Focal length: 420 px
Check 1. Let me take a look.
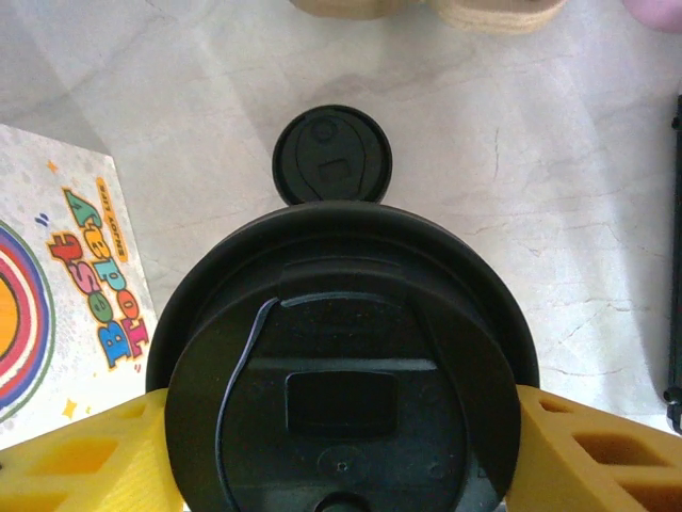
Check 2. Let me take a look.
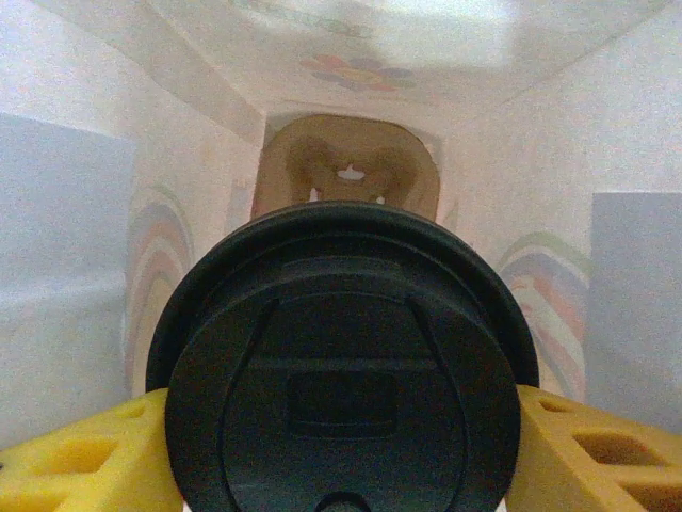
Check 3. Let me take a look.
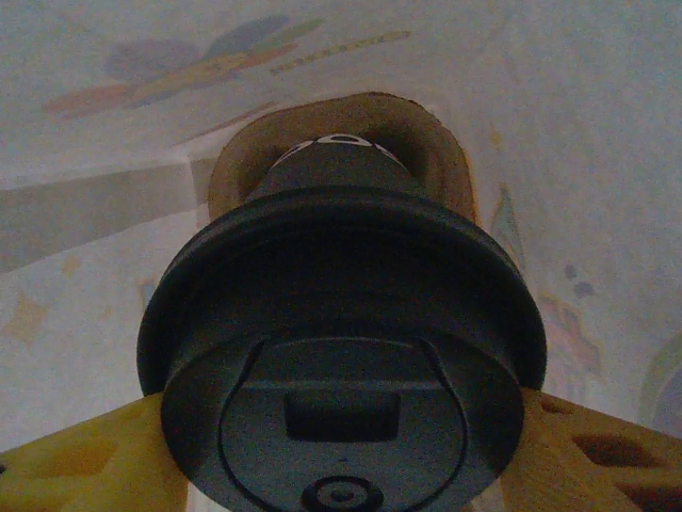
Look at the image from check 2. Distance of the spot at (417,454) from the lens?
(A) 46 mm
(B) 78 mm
B
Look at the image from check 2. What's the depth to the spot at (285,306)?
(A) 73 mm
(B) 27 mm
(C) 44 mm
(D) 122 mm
A
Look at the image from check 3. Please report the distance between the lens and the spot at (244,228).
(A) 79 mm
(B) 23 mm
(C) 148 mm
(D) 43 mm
A
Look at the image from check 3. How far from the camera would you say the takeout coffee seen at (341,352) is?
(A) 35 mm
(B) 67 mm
B
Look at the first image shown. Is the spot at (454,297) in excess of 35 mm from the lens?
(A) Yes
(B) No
A
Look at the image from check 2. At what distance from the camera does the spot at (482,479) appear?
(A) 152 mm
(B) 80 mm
B
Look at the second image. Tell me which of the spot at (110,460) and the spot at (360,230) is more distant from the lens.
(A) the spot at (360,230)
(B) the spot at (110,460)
A
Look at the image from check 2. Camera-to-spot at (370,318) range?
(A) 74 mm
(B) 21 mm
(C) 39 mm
A
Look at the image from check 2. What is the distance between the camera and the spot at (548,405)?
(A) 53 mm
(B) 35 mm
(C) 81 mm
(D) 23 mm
C
